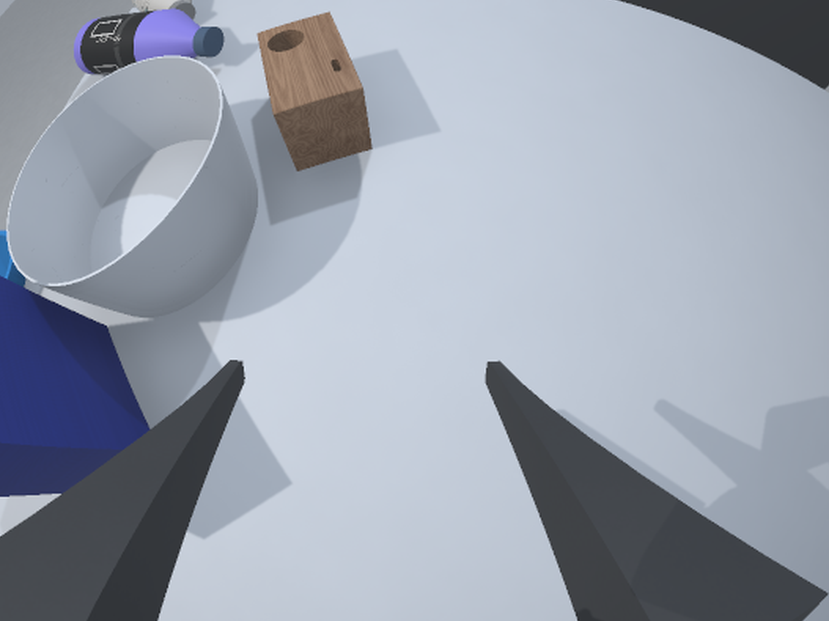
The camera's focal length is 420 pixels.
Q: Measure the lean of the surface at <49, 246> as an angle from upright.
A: 5°
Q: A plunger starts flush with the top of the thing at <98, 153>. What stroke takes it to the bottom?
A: 9 cm
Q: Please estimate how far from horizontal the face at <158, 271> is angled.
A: 85°
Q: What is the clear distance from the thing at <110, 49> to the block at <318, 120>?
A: 7 cm
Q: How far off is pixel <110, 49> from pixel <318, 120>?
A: 27 cm
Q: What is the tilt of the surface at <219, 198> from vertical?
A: 5°
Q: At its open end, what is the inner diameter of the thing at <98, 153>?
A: 17 cm
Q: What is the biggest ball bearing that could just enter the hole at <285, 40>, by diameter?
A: 3 cm
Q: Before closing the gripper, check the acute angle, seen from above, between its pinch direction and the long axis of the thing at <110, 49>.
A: 21°
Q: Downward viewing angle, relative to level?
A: 73°
